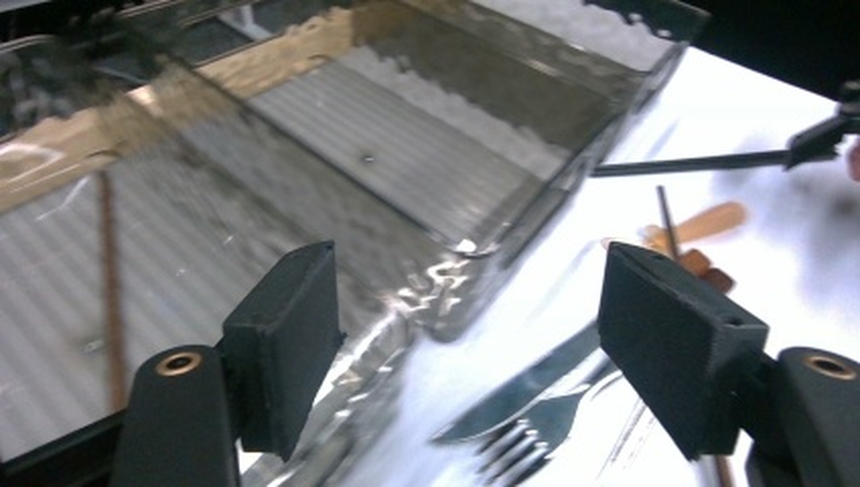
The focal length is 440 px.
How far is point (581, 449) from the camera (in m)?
0.201
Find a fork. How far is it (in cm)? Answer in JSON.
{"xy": [520, 445], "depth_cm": 19.6}
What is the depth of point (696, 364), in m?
0.069
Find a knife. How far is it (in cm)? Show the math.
Location: (518, 392)
Edge pixels: (511, 378), (530, 404)
Size in the image = √((530 - 511)² + (404 - 378)²) = 32 px
Physical size ≈ 1.5 cm
Depth = focal length · physical size / size in the image = 440 · 1.5 / 32 = 20.6 cm
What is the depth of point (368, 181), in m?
0.293
